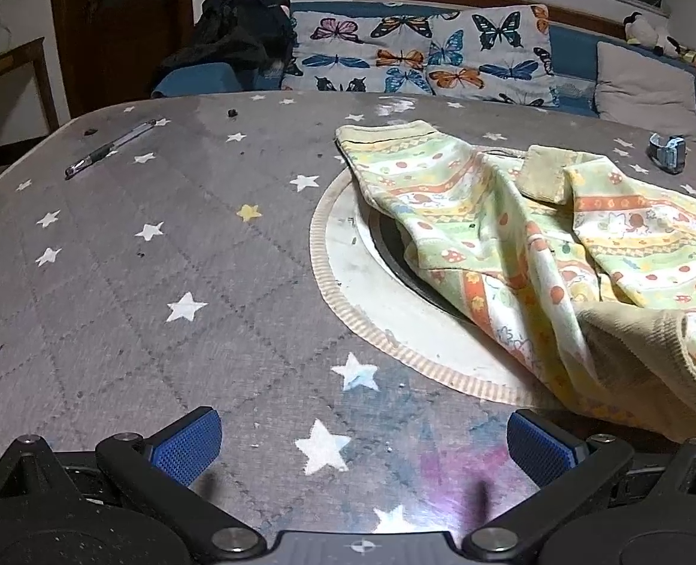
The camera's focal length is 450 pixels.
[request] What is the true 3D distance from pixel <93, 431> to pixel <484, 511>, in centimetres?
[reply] I get 17.3 cm.
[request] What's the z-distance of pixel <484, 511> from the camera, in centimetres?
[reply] 14.9 cm, roughly.
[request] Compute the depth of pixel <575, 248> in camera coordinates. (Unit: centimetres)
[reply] It's 28.6 cm away.
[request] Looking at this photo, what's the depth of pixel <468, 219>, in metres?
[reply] About 0.299 m from the camera.
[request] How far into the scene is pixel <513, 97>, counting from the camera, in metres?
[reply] Roughly 1.719 m.
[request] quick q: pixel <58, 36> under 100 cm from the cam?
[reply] no
